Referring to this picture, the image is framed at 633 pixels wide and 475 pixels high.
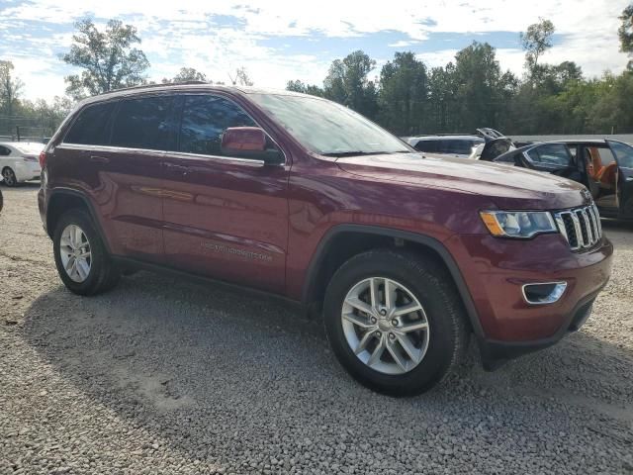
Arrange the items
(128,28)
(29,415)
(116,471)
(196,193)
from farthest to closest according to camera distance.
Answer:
(128,28), (196,193), (29,415), (116,471)

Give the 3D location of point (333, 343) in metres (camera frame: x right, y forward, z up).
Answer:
(0.11, 3.12, -0.65)

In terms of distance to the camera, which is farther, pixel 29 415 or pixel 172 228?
pixel 172 228

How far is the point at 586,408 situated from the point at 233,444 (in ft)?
6.39

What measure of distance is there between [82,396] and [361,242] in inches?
73.2

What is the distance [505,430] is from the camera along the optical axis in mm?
2650

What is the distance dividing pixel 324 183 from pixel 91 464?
6.17 ft

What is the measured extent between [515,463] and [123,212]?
3.38 m

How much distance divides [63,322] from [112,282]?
2.37ft

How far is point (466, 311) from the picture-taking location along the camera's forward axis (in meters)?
2.75

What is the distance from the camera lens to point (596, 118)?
55562mm

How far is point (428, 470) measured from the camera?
7.63ft

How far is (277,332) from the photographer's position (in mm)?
3922

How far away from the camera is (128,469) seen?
232 centimetres

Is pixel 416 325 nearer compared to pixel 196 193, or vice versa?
pixel 416 325

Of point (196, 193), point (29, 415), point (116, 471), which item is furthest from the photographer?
point (196, 193)

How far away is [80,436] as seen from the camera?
2559 mm

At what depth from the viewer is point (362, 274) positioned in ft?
9.59

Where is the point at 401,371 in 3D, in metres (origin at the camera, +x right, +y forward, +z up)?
(0.48, 2.89, -0.76)

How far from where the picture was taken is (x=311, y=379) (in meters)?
3.20

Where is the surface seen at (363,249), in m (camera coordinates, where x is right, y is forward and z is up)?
(0.29, 3.20, -0.08)

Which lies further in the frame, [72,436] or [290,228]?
[290,228]

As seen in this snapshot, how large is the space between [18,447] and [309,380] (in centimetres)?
157
